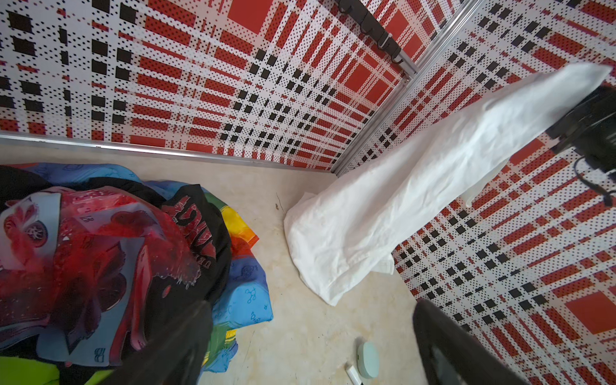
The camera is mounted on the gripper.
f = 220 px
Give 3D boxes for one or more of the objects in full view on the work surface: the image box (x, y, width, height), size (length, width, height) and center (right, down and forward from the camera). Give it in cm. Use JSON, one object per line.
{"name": "light green round container", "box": [358, 342, 22, 37], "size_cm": [5.3, 4.9, 2.1], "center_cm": [12.4, 33.0, 45.6]}

